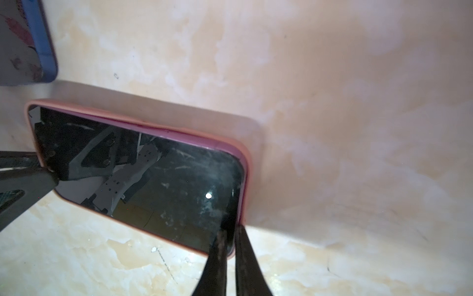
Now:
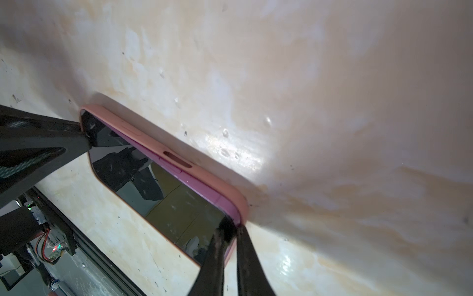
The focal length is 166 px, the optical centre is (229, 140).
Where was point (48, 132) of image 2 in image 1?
moved
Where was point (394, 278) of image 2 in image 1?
out of view
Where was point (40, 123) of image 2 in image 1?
moved
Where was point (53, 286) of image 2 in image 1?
out of view
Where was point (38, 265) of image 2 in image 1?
out of view
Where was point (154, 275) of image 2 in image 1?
out of view
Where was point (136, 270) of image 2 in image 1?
out of view
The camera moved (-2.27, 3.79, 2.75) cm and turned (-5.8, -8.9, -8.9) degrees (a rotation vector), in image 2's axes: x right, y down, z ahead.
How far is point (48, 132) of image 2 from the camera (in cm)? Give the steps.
Match in image 1: it moved, so can't triangulate
Depth ≈ 11.9 cm
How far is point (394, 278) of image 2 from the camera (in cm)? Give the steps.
Match in image 1: out of view, so can't triangulate
Depth ≈ 7.4 cm
